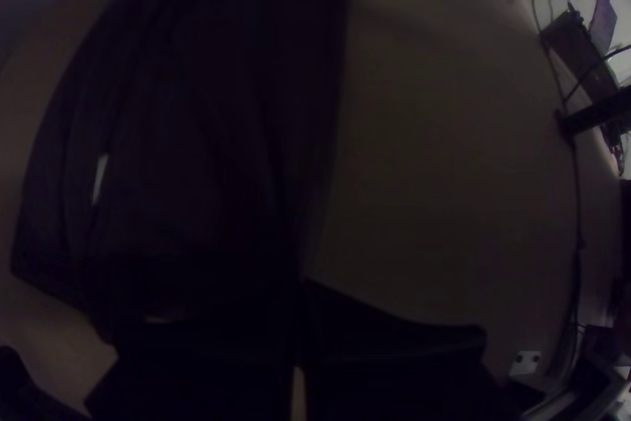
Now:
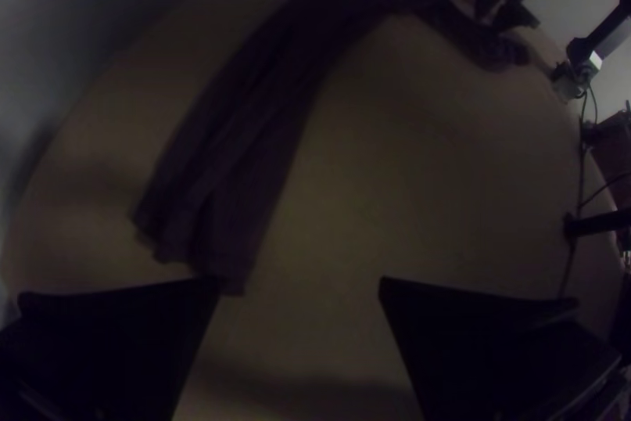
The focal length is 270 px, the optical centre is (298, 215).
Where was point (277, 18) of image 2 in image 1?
out of view
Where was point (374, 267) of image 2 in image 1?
[339, 238]
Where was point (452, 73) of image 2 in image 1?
out of view
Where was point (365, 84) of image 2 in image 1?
out of view
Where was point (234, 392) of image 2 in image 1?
out of view
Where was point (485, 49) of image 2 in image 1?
out of view
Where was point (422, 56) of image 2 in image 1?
out of view
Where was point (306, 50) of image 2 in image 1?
out of view
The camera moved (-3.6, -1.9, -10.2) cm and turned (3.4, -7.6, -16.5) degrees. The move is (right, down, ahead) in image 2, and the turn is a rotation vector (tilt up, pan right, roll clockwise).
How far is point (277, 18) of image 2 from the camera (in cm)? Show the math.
Match in image 1: out of view, so can't triangulate
Depth ≈ 30.0 cm
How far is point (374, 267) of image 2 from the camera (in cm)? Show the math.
Match in image 1: (339, 238)
Lens distortion: small
Corrected for the turn = (339, 238) rotated by (-3.4, 7.6, 16.5) degrees = (366, 271)
Shift in x = 366 - 374 = -8 px, too small to triangulate
Depth ≈ 25.3 cm
